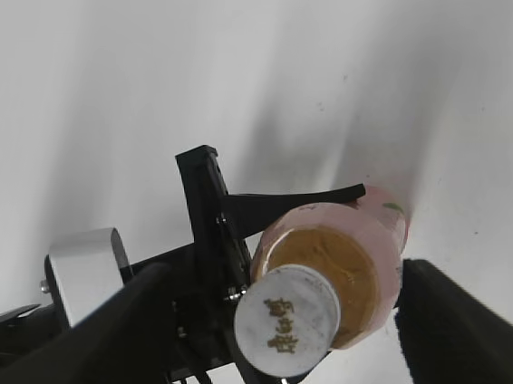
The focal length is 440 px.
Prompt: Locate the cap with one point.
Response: column 285, row 320

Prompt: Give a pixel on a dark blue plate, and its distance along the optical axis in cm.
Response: no dark blue plate in view

